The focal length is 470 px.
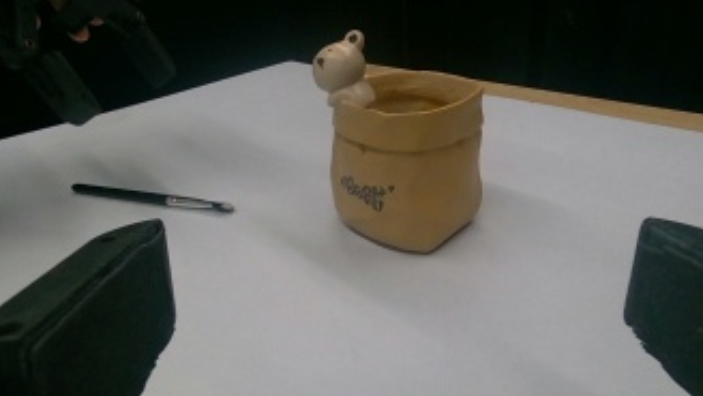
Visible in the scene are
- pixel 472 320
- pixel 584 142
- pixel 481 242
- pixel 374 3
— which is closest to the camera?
pixel 472 320

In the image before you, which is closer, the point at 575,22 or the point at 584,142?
the point at 584,142

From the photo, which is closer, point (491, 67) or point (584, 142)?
point (584, 142)

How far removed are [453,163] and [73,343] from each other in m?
0.186

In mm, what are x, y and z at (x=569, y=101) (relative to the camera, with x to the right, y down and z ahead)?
(222, -99, 473)

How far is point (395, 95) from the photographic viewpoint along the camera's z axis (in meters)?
0.269

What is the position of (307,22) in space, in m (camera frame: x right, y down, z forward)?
(-0.111, -0.445, 1.182)

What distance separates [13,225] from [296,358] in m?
0.254

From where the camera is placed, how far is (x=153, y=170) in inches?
15.16

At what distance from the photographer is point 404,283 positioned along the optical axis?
0.734 ft

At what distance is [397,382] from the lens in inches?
6.86

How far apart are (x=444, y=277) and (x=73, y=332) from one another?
0.183 metres

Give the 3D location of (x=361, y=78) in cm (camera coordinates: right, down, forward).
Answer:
(0.5, -6.0, 23.4)

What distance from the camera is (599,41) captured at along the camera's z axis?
141.3 centimetres

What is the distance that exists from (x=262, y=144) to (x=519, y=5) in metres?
1.274

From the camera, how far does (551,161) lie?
32.2cm

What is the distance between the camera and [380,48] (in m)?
1.445

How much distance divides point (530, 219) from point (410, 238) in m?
0.077

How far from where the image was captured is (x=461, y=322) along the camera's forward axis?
198 millimetres

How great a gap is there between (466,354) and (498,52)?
1.472 metres

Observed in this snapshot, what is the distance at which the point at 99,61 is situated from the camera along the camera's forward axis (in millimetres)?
835

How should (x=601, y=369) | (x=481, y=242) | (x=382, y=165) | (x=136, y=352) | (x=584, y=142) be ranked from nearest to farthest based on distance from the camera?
(x=136, y=352), (x=601, y=369), (x=382, y=165), (x=481, y=242), (x=584, y=142)

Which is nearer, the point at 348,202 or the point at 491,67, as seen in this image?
the point at 348,202
